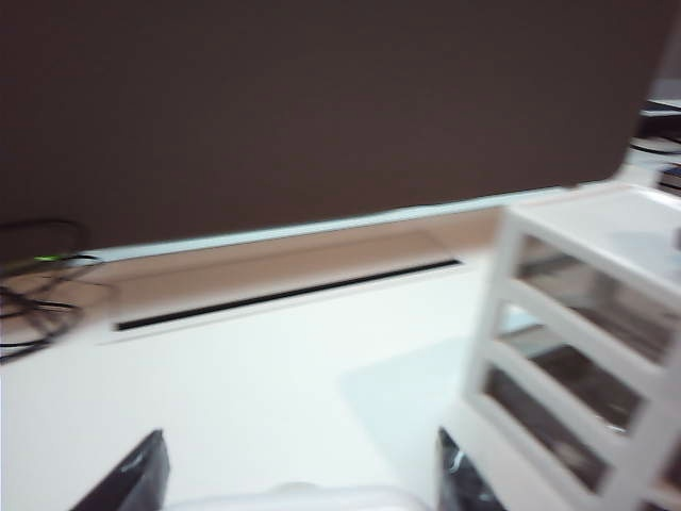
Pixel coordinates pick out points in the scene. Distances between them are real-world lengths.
Question: Based on this photo, what's the distance between the spot at (115, 487) and the spot at (40, 473)?
Answer: 27.6 centimetres

Question: camera to the spot at (509, 67) distance pls
Answer: 57.8 centimetres

Question: What's the camera's distance to the spot at (114, 17)?
Answer: 40.2 centimetres

Question: the spot at (115, 487) further from lens than the spot at (142, 124)
(yes/no)
Answer: no

Question: What's the length of the vector from the spot at (260, 110) to the spot at (509, 67)?
Answer: 30.4 centimetres

Question: The spot at (260, 110) — depth?
Answer: 48.8 centimetres

Question: What is the depth value of the spot at (111, 442)?
Answer: 31.6 centimetres

Question: From this vantage point, how far off is the spot at (40, 473)?
Answer: 29.2 centimetres

